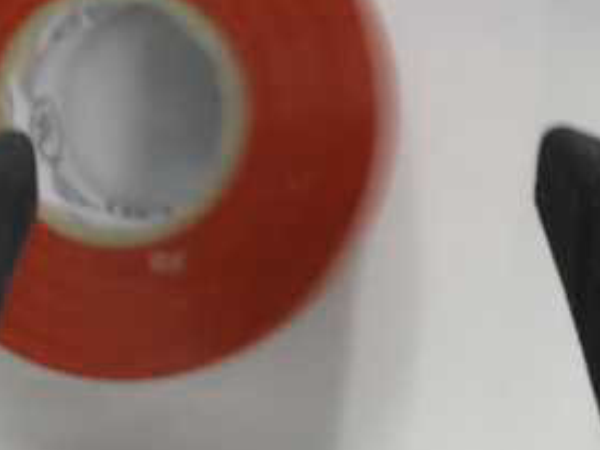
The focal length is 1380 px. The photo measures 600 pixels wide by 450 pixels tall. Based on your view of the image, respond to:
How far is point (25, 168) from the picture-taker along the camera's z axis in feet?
0.531

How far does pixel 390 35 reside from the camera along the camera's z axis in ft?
0.660

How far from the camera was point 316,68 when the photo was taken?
0.618 feet

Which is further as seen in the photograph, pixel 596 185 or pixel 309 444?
pixel 309 444

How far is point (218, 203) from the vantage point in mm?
192

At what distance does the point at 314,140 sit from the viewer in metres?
0.188

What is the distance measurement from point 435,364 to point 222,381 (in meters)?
0.031

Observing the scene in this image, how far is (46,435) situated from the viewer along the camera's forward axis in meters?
0.210

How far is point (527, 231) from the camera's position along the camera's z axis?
0.201m

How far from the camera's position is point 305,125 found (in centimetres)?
18.9

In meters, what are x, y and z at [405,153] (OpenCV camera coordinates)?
(0.015, -0.010, 0.202)

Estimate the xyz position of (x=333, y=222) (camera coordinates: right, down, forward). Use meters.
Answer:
(0.005, 0.000, 0.187)

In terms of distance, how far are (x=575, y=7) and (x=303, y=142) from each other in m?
0.045

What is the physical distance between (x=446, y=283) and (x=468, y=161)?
0.018 m

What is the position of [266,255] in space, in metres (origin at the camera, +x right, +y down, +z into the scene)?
(-0.005, 0.004, 0.190)

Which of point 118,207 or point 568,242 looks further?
point 118,207

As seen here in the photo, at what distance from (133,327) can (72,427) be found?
0.025 m

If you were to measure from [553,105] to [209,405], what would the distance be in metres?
0.067

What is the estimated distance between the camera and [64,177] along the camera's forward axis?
201 millimetres

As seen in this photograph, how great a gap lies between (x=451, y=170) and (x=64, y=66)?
0.058 metres

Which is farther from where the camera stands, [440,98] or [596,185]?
[440,98]
